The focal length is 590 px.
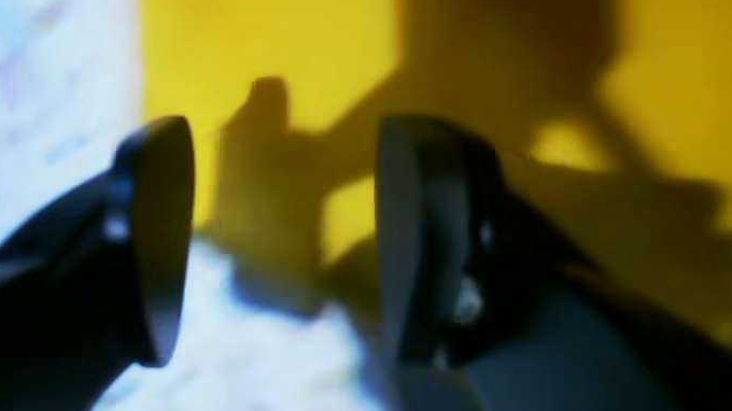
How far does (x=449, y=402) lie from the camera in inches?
6.07

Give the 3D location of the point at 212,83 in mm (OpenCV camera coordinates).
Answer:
(-44, -35, 163)

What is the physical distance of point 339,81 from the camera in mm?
148

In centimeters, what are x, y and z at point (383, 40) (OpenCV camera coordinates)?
(0.4, -4.0, 14.1)

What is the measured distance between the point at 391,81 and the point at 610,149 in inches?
1.98

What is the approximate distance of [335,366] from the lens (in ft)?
0.55

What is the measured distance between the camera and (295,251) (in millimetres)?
164

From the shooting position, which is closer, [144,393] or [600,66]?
[600,66]

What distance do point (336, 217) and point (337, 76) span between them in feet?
0.12

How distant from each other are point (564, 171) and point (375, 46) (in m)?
0.05

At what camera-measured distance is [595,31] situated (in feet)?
0.41

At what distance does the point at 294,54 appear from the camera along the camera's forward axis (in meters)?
0.15

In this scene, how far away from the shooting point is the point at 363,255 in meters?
0.16

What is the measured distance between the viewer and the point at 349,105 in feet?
0.49

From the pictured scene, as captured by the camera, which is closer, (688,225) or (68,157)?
(688,225)

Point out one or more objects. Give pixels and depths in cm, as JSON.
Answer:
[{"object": "T-shirt", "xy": [730, 76], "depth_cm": 11.7}]

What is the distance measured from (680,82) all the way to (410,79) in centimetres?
5.5

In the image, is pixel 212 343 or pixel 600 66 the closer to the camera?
pixel 600 66
